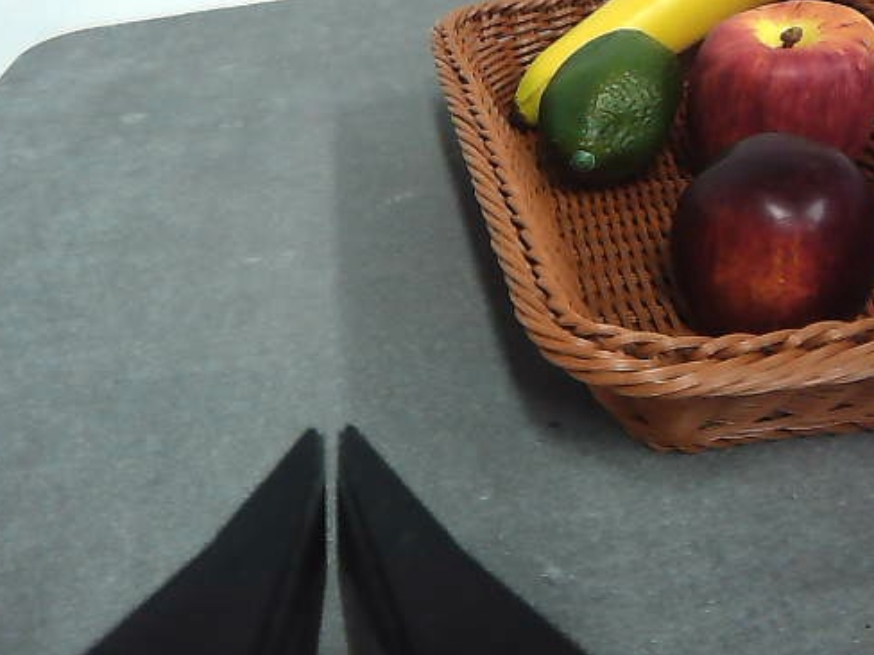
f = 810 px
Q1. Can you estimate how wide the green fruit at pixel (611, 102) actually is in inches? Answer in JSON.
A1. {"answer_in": 2.1}

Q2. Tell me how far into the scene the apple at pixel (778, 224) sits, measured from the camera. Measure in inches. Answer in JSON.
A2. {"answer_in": 9.7}

